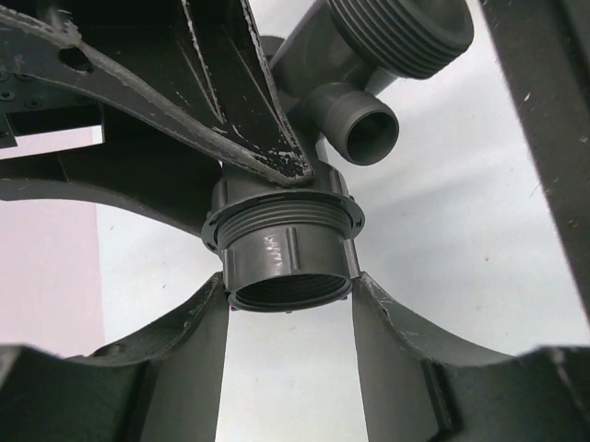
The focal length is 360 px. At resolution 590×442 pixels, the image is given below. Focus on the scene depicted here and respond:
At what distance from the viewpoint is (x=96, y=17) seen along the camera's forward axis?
0.392ft

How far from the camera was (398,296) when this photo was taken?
0.944 ft

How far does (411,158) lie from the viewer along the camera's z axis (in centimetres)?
28.6

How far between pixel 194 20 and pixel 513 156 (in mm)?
214

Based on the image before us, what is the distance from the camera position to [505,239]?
0.790 feet

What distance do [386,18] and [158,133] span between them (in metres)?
0.131

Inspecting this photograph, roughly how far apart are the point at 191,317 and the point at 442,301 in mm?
222

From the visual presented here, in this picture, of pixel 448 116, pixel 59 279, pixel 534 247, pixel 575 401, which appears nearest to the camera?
pixel 575 401

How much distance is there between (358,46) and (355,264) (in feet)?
0.246

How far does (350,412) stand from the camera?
0.311m

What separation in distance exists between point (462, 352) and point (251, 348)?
0.377 metres

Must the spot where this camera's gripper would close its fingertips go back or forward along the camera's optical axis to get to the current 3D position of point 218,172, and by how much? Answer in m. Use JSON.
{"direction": "forward", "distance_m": 0.044}

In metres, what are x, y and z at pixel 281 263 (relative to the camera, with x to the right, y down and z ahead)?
(-0.006, 0.013, 0.121)

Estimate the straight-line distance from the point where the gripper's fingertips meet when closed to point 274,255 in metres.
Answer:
0.029

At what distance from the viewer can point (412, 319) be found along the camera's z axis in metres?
0.090

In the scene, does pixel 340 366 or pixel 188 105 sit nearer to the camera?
pixel 188 105

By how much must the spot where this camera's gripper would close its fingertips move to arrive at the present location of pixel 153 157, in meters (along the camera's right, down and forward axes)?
(-0.071, -0.051, 0.032)

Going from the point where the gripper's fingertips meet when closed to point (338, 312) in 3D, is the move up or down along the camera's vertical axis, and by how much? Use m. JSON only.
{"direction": "down", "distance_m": 0.062}

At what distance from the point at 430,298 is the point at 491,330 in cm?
4.5

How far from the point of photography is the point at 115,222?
628 millimetres

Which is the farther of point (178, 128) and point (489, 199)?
point (489, 199)

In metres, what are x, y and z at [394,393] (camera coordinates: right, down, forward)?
(0.021, 0.037, 0.077)

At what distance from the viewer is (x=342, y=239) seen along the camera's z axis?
137 mm

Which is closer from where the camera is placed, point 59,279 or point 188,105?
point 188,105

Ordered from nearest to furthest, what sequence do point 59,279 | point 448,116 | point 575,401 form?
point 575,401 < point 448,116 < point 59,279

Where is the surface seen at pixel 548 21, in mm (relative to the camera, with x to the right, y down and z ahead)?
(161, -131, 230)

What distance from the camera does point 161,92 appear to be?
0.119 meters
